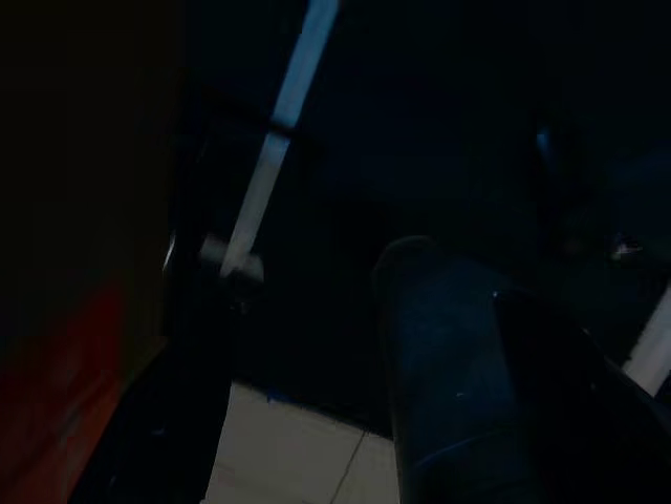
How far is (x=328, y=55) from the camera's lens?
0.541 m

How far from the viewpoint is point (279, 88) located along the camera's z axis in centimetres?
55.3

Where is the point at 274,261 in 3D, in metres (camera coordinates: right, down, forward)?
(-0.094, 0.016, 0.625)

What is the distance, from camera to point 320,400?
700 mm

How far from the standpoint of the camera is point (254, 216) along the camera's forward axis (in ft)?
1.986

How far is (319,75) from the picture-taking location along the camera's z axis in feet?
1.798

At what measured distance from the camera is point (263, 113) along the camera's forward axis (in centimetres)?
56.2

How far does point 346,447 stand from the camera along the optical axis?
0.765 m

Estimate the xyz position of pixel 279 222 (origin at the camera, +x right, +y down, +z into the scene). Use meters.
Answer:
(-0.084, -0.041, 0.608)

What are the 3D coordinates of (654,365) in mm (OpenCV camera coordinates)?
(463, 168, 621)

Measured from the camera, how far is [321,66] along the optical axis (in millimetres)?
545

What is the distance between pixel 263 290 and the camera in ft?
2.095
